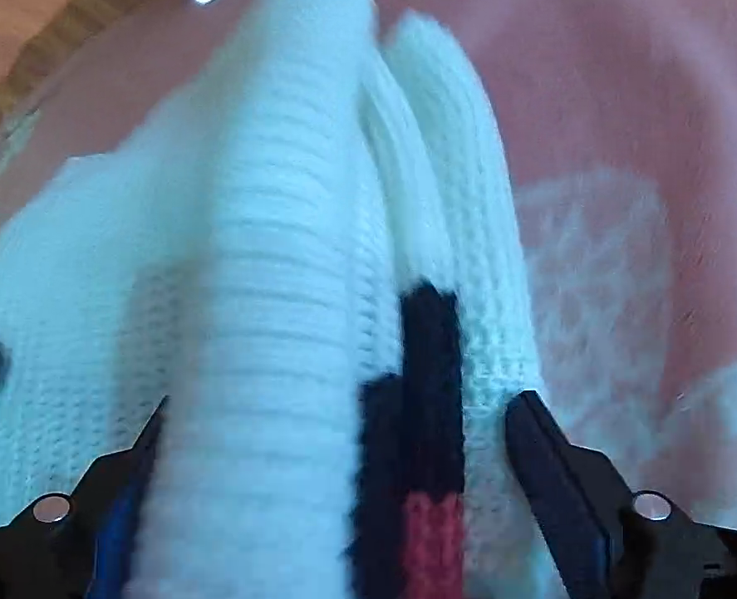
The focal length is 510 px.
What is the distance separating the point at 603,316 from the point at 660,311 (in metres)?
0.018

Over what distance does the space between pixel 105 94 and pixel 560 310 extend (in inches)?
17.19

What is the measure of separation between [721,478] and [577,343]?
0.060 metres

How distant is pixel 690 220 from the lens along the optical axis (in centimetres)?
14.1

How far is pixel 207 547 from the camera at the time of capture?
7.8cm

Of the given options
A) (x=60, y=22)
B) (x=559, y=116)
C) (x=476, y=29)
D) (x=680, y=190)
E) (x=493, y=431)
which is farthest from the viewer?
(x=60, y=22)

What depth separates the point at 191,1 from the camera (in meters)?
0.392

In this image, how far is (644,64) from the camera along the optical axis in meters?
0.172

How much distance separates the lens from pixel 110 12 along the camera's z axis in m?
0.449

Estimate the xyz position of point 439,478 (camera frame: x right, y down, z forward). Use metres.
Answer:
(0.015, 0.038, 0.105)

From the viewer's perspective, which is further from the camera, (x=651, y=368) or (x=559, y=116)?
(x=559, y=116)

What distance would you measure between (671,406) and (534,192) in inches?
3.45

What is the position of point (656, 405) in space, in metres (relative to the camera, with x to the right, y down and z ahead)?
(0.081, 0.030, 0.125)

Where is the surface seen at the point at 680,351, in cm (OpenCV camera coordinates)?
(9.0, 1.5, 12.7)

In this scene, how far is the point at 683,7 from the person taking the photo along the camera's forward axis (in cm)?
17.2

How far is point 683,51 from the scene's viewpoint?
6.51 inches

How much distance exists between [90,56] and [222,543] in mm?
572

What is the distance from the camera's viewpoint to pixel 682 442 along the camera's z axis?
11.7 cm

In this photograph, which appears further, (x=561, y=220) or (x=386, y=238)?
(x=561, y=220)

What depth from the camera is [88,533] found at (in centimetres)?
6.8

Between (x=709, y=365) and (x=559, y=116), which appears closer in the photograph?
(x=709, y=365)

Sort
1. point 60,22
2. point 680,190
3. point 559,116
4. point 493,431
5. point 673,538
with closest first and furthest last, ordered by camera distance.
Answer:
1. point 673,538
2. point 493,431
3. point 680,190
4. point 559,116
5. point 60,22

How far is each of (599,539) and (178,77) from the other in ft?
1.273
